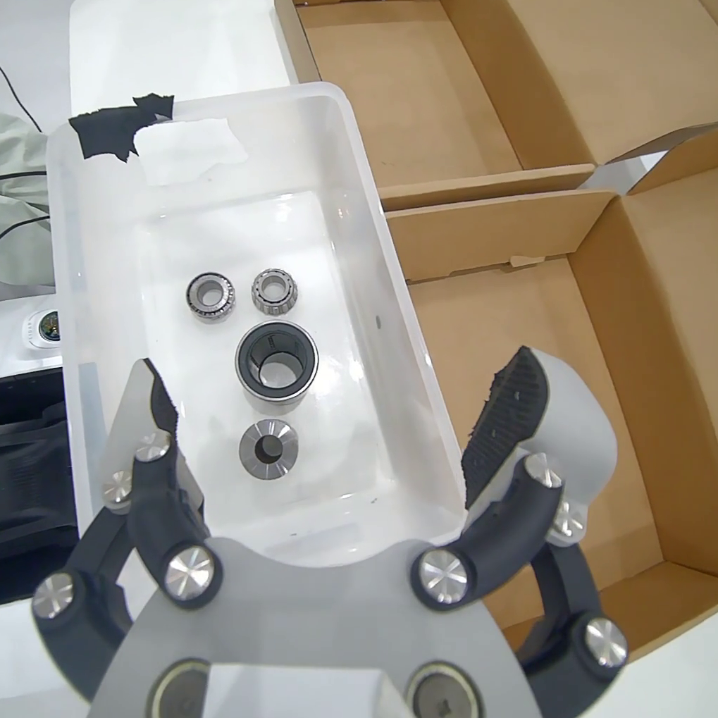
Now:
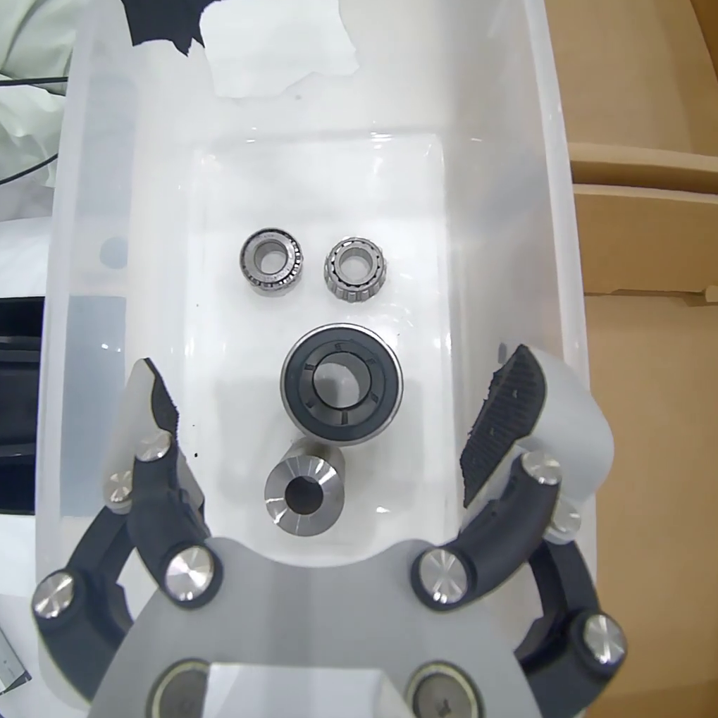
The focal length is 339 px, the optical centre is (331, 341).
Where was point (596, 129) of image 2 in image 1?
[419, 171]
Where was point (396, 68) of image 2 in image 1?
[274, 154]
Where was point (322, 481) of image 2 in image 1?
[280, 435]
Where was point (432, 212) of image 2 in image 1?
[321, 243]
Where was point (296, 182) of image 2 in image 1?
[219, 238]
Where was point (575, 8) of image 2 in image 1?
[392, 91]
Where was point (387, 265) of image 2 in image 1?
[297, 285]
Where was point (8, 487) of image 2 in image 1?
out of view
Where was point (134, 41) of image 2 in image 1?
[85, 156]
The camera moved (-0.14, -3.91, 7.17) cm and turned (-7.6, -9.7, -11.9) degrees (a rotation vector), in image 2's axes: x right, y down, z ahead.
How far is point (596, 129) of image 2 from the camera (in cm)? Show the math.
Same point in image 1: (419, 171)
Lens distortion: too large to triangulate
Depth ≈ 20.7 cm
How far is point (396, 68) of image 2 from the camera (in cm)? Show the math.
Same point in image 1: (274, 154)
Lens distortion: too large to triangulate
Depth ≈ 17.4 cm
